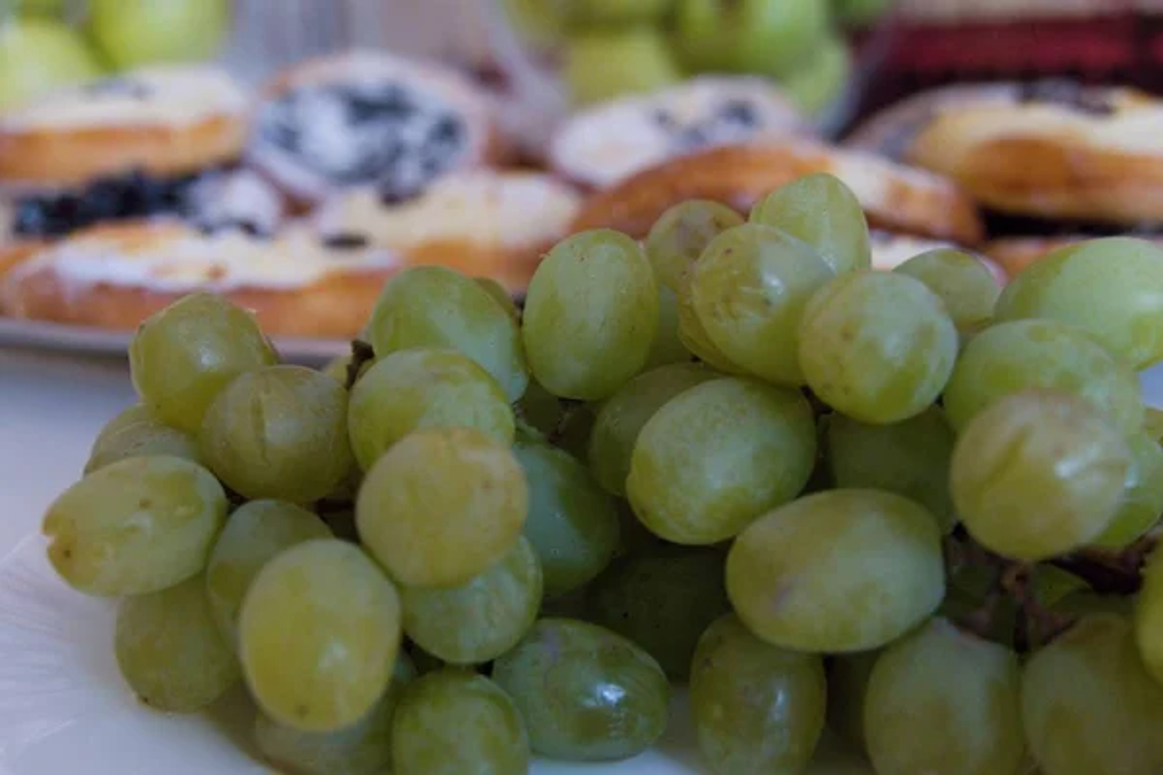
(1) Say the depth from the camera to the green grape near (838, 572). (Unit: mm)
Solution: approx. 238 mm
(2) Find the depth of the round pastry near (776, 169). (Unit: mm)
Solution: approx. 423 mm
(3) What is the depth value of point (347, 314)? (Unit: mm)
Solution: approx. 423 mm
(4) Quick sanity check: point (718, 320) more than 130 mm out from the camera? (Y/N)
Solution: Y
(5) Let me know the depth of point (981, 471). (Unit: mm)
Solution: approx. 234 mm
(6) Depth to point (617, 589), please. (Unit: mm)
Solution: approx. 262 mm
